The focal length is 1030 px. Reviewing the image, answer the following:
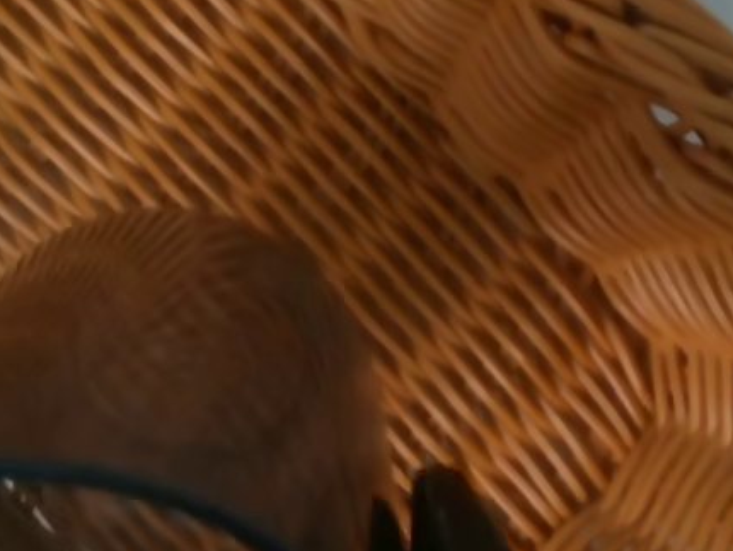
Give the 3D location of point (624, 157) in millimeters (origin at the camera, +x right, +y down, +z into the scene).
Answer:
(42, -19, 169)

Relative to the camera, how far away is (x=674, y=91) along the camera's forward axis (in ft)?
0.494

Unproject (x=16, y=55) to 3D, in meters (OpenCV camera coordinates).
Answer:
(-0.073, -0.046, 0.214)

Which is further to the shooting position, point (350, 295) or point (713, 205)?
point (350, 295)

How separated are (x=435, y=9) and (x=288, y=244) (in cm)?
5.7

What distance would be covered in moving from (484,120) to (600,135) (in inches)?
1.01

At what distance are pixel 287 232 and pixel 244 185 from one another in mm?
13

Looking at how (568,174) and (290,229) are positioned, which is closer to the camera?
(568,174)

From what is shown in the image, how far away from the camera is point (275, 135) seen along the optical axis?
0.211 m

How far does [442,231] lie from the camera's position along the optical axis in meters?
0.210

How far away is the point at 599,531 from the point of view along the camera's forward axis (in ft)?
0.654

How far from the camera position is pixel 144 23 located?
0.691 feet

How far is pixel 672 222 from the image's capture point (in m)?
0.172

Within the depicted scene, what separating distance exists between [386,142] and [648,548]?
0.090 meters

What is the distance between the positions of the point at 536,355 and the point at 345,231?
0.046 meters

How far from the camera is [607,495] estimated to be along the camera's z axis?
0.203 m

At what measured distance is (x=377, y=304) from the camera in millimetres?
211

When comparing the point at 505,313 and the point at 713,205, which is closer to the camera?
the point at 713,205

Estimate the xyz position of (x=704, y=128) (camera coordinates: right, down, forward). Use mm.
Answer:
(49, -21, 151)

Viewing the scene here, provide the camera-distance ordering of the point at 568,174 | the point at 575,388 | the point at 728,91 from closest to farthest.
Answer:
the point at 728,91 → the point at 568,174 → the point at 575,388

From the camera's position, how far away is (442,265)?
209 millimetres

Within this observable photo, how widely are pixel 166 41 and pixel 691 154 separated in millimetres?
108

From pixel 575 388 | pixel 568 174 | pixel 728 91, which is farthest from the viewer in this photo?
pixel 575 388
